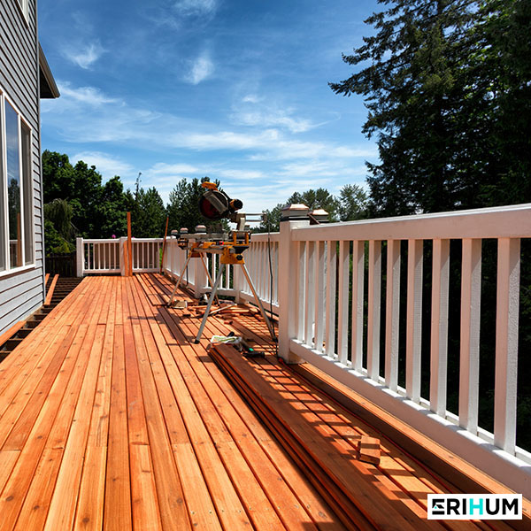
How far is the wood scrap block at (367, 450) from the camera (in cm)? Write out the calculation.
Endpoints: (369, 436), (369, 463)
Actual size: about 10.4 cm
Size in the image = 463 - 436 = 27 px
Focal length: about 420 px
Depth = focal length * actual size / size in the image = 420 * 10.4 / 27 = 161.8 cm
